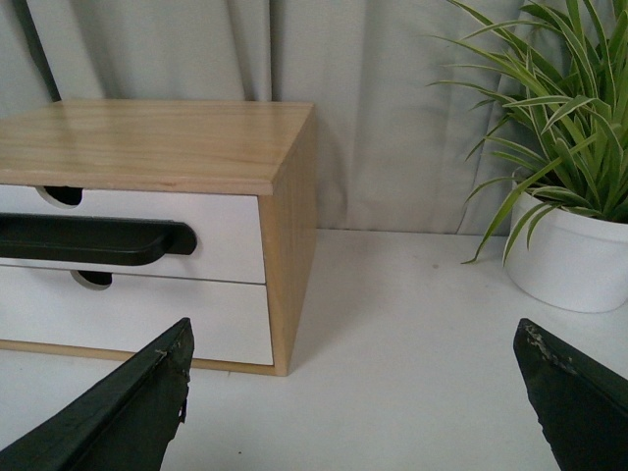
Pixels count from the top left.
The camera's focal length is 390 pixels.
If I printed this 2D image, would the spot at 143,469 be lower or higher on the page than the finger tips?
The spot at 143,469 is lower in the 2D image.
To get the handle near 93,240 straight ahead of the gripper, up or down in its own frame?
It's down in the gripper's frame.
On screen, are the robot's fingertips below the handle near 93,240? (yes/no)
Yes.
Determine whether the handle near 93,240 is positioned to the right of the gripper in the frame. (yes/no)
no
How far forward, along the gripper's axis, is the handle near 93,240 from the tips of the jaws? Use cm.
That'd be 17.5 centimetres.
